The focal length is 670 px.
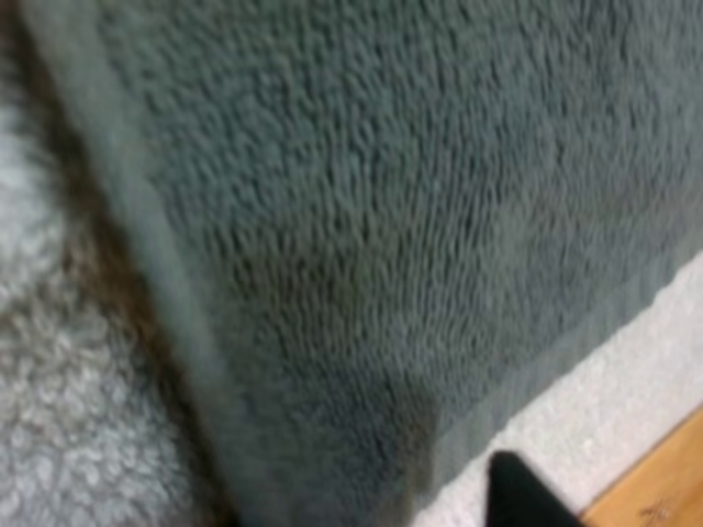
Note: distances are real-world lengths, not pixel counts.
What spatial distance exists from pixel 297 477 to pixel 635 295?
121 mm

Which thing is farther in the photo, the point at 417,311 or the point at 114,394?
the point at 417,311

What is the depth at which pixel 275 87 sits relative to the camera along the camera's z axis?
0.078 metres

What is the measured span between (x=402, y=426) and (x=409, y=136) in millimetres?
61

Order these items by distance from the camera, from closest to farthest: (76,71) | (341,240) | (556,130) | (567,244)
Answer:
(76,71)
(341,240)
(556,130)
(567,244)

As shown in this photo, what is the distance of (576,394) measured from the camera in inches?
7.77

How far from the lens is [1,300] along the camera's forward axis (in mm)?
68

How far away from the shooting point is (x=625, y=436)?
0.848ft

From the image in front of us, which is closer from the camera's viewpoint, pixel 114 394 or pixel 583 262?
pixel 114 394

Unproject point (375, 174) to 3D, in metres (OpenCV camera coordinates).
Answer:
(0.001, -0.014, 0.094)

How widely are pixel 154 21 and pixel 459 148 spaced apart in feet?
0.164

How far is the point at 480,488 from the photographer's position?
0.574 ft

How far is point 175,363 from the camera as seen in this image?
8.7 centimetres

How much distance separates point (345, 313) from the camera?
10.3 centimetres

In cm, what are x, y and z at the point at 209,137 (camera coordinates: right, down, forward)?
(-1.7, -1.5, 7.5)

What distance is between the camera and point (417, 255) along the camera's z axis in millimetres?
110

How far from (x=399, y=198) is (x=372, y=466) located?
5.6 centimetres

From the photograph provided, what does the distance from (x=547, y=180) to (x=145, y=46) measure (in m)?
0.081

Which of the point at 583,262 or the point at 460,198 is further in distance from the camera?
the point at 583,262

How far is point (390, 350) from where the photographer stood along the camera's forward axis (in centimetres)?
11.6

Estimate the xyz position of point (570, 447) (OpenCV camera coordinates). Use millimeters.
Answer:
(66, 55, 216)

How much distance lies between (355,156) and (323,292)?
0.067 feet

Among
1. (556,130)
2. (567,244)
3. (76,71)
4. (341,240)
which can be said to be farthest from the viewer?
(567,244)
